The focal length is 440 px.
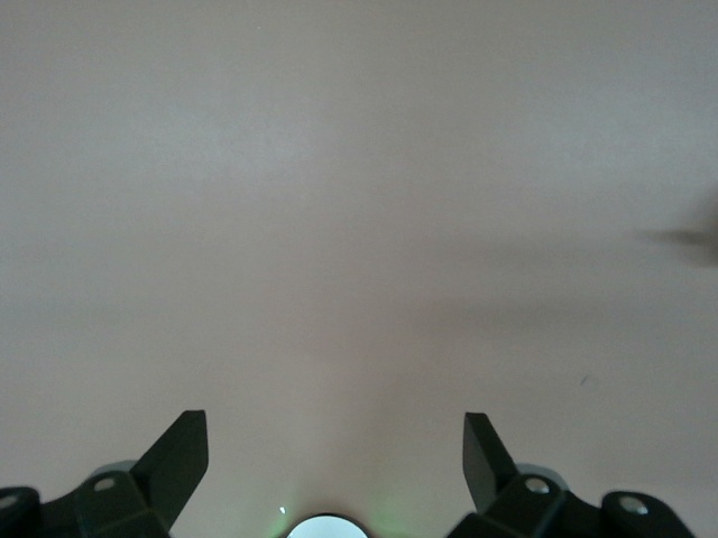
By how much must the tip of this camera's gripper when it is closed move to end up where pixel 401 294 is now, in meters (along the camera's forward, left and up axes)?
(0.469, -0.066, 0.033)

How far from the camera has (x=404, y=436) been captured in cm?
67.9

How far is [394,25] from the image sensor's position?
0.560 metres

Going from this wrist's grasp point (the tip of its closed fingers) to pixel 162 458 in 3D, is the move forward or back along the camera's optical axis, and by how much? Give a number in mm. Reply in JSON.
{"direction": "back", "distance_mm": 45}

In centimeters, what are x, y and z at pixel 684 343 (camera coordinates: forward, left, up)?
(63.4, -47.5, -10.3)

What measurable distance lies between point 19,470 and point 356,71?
0.825 meters

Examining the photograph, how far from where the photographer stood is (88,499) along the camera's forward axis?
10.1 cm

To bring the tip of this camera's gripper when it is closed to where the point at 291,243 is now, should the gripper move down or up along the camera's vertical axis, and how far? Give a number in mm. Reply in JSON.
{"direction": "up", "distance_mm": 105}

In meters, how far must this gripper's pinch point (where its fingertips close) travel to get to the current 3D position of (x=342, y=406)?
0.528

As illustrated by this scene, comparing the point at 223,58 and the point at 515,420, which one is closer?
the point at 223,58

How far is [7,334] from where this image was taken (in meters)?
0.665

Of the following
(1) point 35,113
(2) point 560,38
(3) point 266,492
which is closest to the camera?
(2) point 560,38

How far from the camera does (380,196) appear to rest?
23.85 inches

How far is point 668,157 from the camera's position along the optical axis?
58.2 cm

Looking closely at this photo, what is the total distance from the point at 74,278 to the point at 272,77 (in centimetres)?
41.5

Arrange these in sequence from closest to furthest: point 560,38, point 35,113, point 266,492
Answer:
point 560,38 → point 35,113 → point 266,492

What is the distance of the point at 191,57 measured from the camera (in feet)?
1.889

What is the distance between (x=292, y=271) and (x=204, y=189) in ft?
0.552

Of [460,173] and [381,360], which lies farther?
[381,360]

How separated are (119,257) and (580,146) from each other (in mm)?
671

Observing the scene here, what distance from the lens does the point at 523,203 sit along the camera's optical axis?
60.1 cm

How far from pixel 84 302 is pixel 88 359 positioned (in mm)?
92

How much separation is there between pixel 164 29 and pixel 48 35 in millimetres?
156

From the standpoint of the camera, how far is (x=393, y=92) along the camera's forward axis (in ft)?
1.895

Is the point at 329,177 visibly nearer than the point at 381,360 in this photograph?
Yes

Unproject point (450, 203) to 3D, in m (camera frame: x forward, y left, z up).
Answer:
(0.605, -0.122, 0.098)

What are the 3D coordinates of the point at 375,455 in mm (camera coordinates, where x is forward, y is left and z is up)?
(687, -20, -288)
